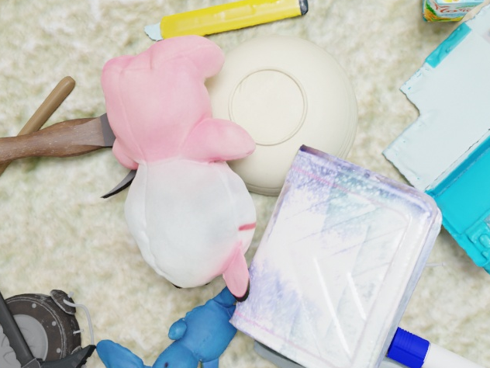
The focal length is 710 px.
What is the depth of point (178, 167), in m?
0.545
